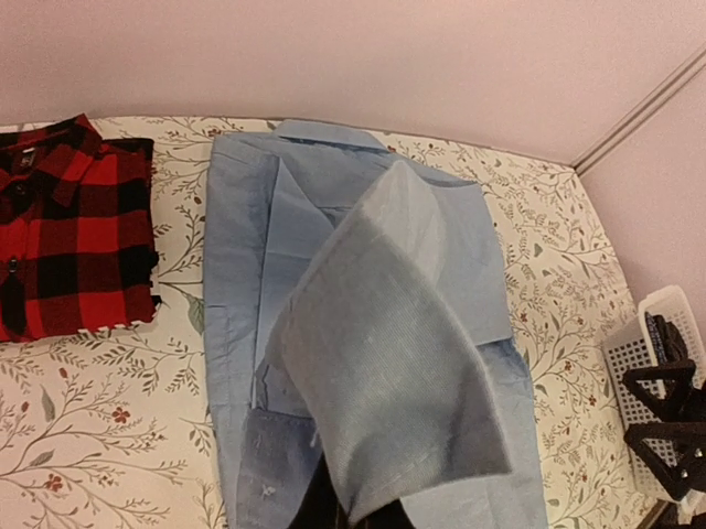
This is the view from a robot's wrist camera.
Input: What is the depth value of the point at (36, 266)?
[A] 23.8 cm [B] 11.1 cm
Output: [A]
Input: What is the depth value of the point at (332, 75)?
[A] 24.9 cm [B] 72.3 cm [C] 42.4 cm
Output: [C]
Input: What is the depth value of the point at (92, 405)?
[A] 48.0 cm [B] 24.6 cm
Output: [B]
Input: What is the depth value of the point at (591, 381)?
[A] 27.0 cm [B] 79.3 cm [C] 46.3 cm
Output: [C]
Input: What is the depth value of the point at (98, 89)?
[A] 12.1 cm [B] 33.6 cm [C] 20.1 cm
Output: [B]
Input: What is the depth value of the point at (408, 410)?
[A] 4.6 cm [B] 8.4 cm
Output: [B]
